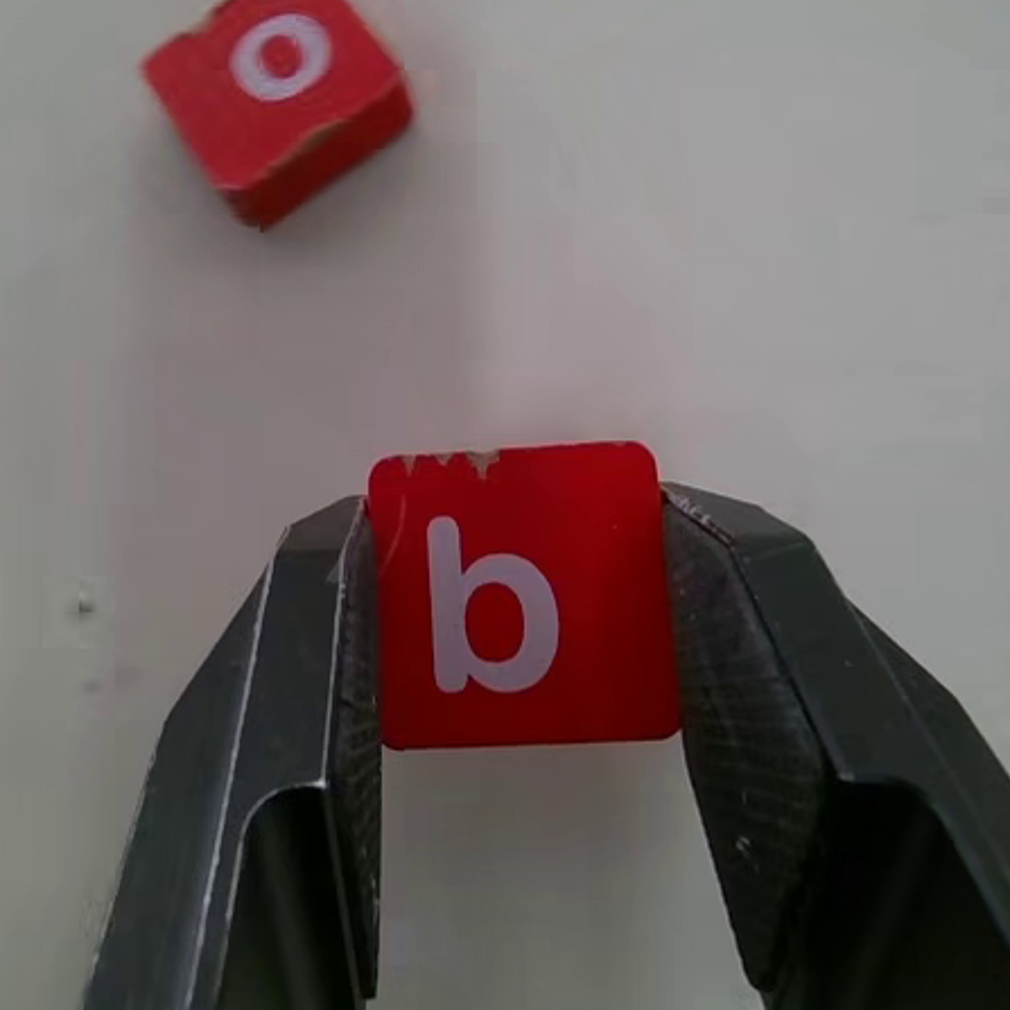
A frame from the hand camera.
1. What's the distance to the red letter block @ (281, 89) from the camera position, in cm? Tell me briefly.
12.4cm from the camera.
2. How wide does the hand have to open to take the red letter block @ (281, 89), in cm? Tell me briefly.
roughly 2.9cm
